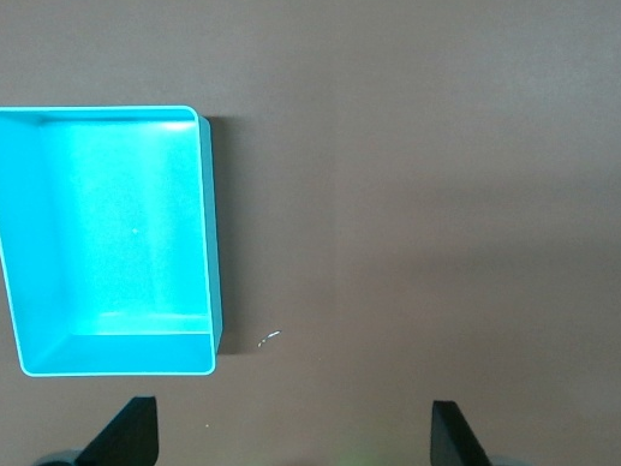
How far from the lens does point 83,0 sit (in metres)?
0.582

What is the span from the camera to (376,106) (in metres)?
0.604

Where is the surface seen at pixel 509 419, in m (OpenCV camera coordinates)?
(0.309, 0.290, 0.698)

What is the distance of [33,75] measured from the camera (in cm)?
60.0

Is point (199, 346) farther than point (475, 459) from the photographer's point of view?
Yes

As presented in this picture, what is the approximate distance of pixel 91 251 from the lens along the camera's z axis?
64.6 cm

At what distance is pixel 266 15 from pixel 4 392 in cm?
65.4

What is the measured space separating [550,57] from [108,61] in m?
0.560

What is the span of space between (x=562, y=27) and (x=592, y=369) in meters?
0.489

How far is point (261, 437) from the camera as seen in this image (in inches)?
27.77

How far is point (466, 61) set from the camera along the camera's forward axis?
23.32 inches

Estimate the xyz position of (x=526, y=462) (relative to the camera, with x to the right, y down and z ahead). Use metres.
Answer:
(0.345, 0.367, 0.714)

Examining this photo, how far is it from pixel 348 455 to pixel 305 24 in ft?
2.046

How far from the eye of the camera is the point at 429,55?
1.940ft

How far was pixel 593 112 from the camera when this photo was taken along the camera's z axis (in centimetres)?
60.4

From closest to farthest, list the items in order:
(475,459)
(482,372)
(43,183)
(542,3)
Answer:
1. (475,459)
2. (542,3)
3. (43,183)
4. (482,372)

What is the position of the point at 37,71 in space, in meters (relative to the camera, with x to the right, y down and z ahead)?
(-0.342, -0.203, 0.599)

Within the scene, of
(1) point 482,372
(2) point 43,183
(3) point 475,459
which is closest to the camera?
(3) point 475,459

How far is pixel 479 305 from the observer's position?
65.9 cm

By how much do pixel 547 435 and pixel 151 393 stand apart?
2.013 feet

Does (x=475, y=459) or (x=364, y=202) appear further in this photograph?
(x=364, y=202)

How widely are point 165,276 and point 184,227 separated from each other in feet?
0.253
